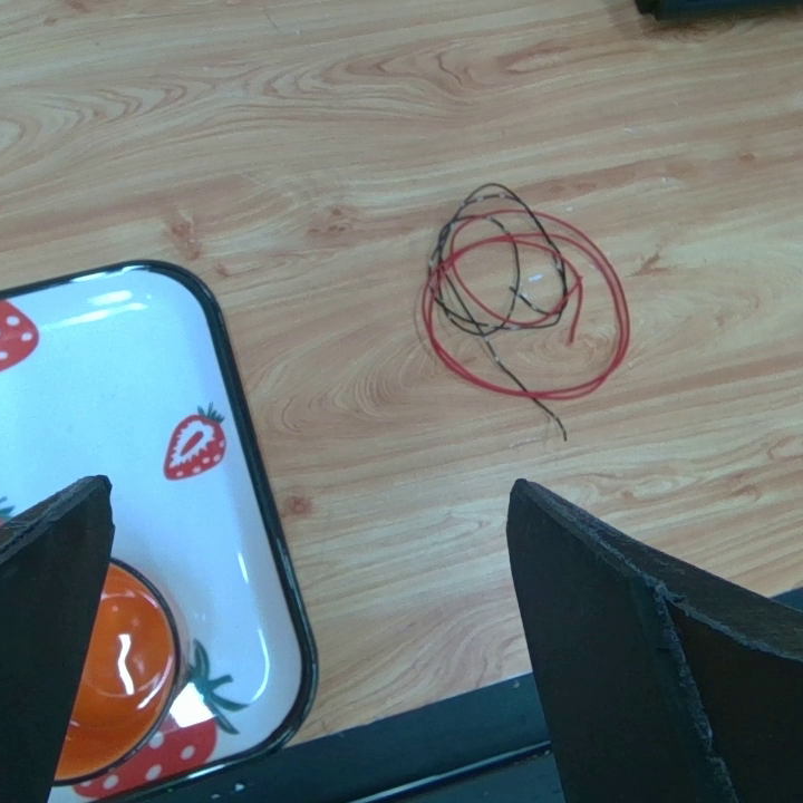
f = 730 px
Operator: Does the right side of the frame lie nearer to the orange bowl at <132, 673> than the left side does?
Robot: no
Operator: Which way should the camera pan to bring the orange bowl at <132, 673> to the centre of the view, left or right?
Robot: left
